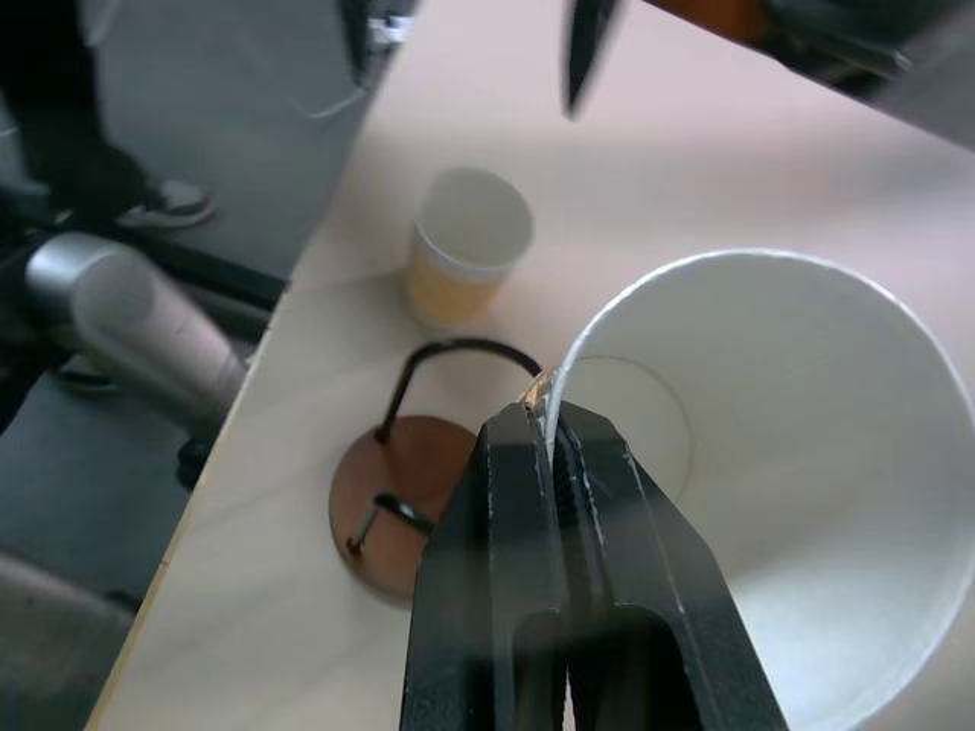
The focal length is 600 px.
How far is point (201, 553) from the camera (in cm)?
30.1
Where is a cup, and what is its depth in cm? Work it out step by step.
Position in the image: (442, 285)
Endpoints: (425, 321), (500, 178)
Span in pixels = sqrt((500 - 425)^2 + (321 - 178)^2) = 161 px
Actual span ≈ 10.2 cm
Distance from the camera = focal length * actual span / span in pixels = 600 * 10.2 / 161 = 38.0 cm
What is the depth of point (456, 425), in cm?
36.5
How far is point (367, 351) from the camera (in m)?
0.376
